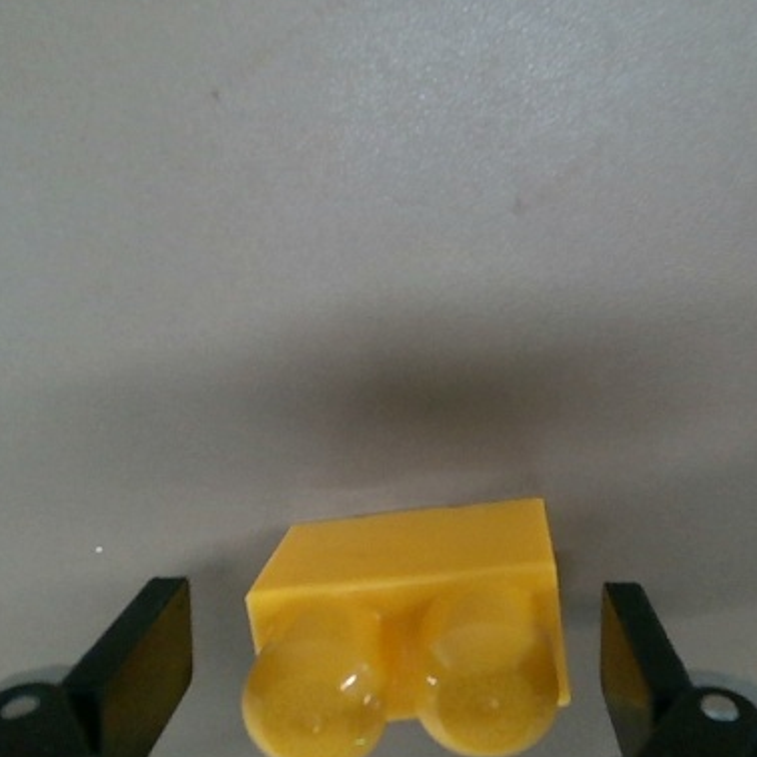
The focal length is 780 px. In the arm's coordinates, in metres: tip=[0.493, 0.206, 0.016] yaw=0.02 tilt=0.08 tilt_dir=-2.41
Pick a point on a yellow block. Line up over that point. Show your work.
Yellow block: at (421, 613)
Going straight down, the gripper lands at: (398, 604)
Error right in the picture ~ 0.007 m
Error up in the picture ~ 0.005 m
Picture right, in the arm's axes = (cos(yaw), sin(yaw)) = (cos(0.02), sin(0.02)) = (1.000, 0.020)
Picture up, in the arm's axes = (-sin(yaw), cos(yaw)) = (-0.020, 1.000)
Move = error right * picture right + error up * picture up = 0.007 * (1.000, 0.020) + 0.005 * (-0.020, 1.000) = (0.007, 0.005) m
Target = tip + move = (0.493, 0.206) + (0.007, 0.005) = (0.500, 0.211) m
Length of the move = sqrt(0.007**2 + 0.005**2) = 0.009 m
Lined up already (within 0.02 m)? 0.009 < 0.02, so yes
